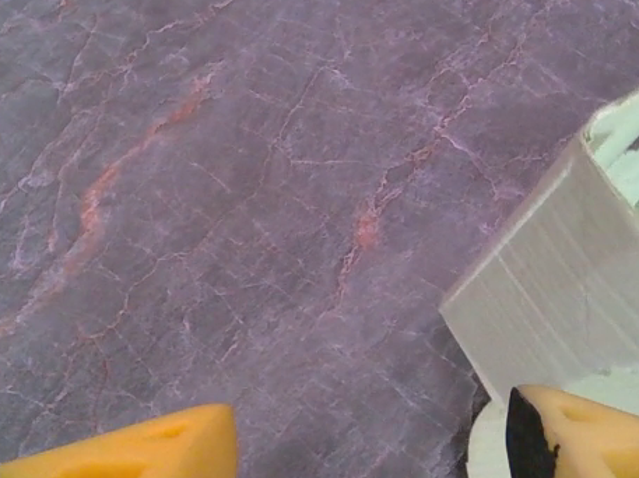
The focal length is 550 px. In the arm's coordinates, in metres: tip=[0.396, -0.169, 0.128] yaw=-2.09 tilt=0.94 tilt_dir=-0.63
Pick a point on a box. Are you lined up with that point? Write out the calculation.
Box: at (594, 283)
Going straight down, the gripper lands at: (328, 457)
Offset right in the picture ~ 0.049 m
Offset up in the picture ~ 0.028 m
Picture right, in the arm's axes = (cos(yaw), sin(yaw)) = (cos(-2.09), sin(-2.09)) = (-0.496, -0.868)
Picture up, in the arm's axes = (-sin(yaw), cos(yaw)) = (0.868, -0.496)
Move = offset right * picture right + offset up * picture up = 0.049 * (-0.496, -0.868) + 0.028 * (0.868, -0.496) = (0.000, -0.056) m
Target = tip + move = (0.396, -0.169) + (0.000, -0.056) = (0.396, -0.225) m
Length of the move = sqrt(0.000**2 + (-0.056)**2) = 0.056 m
Lined up (within 0.02 m)? 0.056 >= 0.02, so no
